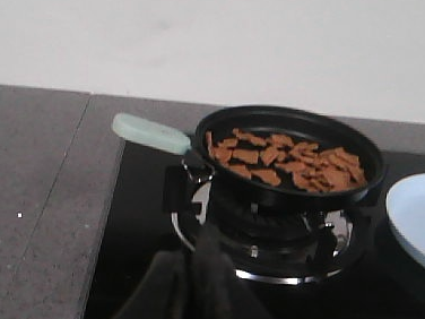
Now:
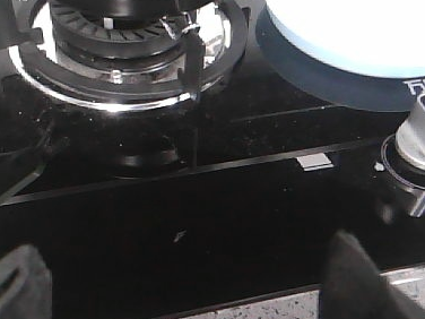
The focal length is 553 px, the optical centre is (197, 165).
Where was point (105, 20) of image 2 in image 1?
[252, 206]
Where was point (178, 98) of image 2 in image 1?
[303, 280]
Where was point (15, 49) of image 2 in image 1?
[175, 215]
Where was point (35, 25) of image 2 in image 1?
[194, 199]
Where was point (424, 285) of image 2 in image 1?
out of view
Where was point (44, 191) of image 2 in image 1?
out of view
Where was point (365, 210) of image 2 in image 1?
out of view
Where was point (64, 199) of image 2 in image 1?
out of view
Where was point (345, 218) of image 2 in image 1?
out of view
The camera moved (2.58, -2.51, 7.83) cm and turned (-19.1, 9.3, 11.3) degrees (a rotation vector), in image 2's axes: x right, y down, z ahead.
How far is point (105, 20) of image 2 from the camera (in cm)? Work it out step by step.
In image 1: (252, 206)
Lens distortion: small
Without the rotation = (252, 206) rotated by (19.1, -9.3, -11.3) degrees = (151, 16)
Shift in x = 151 - 105 = 46 px
Pixels from centre = 151 - 197 = -46 px
Depth = (focal length × move right - pixels from centre × move ahead) / shift = (553 × 2.58 - (-46) × 7.83) / 46 = (1426.74 - (-360.18)) / 46 = 1786.92 / 46 = 38.8 cm
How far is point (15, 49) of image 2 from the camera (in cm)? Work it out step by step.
In image 1: (175, 215)
Lens distortion: small
Without the rotation = (175, 215) rotated by (19.1, -9.3, -11.3) degrees = (74, 41)
Shift in x = 74 - 15 = 59 px
Pixels from centre = 74 - 197 = -123 px
Depth = (focal length × move right - pixels from centre × move ahead) / shift = (553 × 2.58 - (-123) × 7.83) / 59 = (1426.74 - (-963.09)) / 59 = 2389.83 / 59 = 40.5 cm
